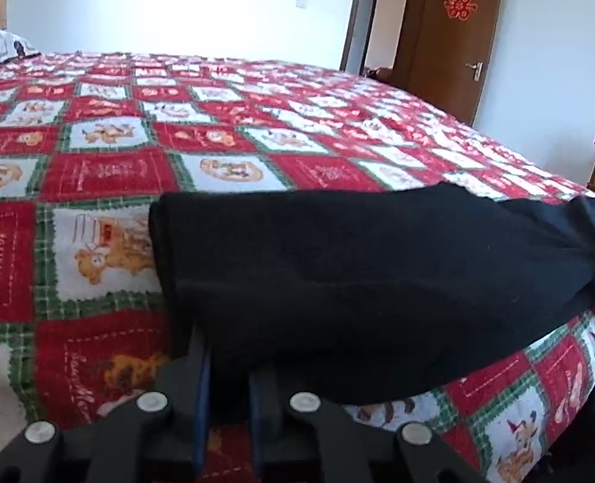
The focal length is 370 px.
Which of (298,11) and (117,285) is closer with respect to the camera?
(117,285)

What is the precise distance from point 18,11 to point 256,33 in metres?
1.597

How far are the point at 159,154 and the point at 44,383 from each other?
0.218m

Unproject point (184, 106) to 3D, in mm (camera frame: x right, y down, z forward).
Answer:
(-153, -191, 471)

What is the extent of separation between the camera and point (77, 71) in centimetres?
63.3

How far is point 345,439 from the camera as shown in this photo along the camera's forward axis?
0.219 ft

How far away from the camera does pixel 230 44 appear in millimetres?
2185

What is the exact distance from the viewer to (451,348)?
0.560ft

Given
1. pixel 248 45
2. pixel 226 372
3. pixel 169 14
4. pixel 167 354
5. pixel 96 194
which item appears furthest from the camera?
pixel 248 45

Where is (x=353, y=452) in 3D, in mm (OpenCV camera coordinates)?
(13, 41, 63)

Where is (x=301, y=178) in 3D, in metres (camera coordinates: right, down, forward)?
(0.004, -0.053, 0.307)

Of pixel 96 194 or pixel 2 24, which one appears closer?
pixel 96 194

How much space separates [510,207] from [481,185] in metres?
0.122

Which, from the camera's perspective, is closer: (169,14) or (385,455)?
(385,455)

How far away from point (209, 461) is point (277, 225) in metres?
0.119

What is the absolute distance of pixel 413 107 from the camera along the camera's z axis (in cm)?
109.2

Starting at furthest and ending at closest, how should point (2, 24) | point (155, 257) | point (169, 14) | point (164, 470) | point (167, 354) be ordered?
point (169, 14) > point (2, 24) > point (155, 257) > point (167, 354) > point (164, 470)

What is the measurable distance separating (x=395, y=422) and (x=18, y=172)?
0.288 m

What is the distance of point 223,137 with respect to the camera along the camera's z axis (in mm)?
358

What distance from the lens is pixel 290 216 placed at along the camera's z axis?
0.199m

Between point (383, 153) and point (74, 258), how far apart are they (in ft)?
1.397

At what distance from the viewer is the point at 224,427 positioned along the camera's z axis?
0.124m

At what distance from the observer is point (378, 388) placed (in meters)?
0.151
